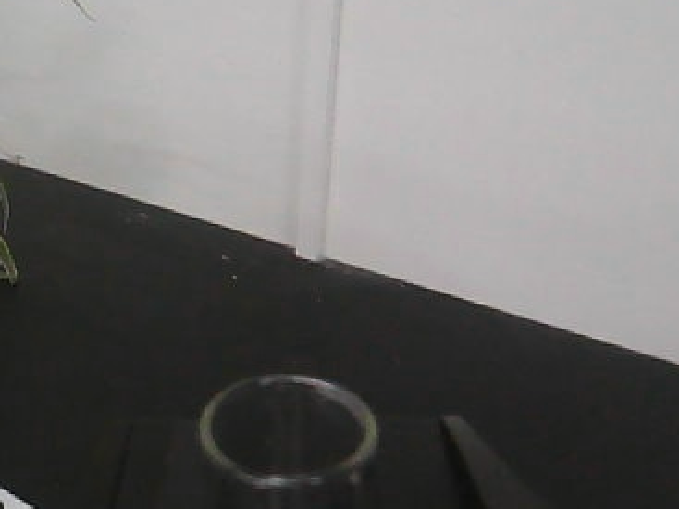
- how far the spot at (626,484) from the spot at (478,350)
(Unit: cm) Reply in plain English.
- The distance from the spot at (626,484) to the spot at (478,350) is 17.3 cm.
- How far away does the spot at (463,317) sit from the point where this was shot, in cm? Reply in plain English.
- The spot at (463,317) appears at a camera distance of 83.4 cm.
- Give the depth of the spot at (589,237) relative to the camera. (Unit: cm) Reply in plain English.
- The estimated depth of the spot at (589,237) from the camera is 78.4 cm.
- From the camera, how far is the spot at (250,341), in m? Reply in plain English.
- The estimated depth of the spot at (250,341) from the camera is 0.776 m.
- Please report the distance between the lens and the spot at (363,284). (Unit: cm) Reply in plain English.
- In this image, the depth of the spot at (363,284) is roughly 87.5 cm.
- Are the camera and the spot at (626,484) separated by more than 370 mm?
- yes
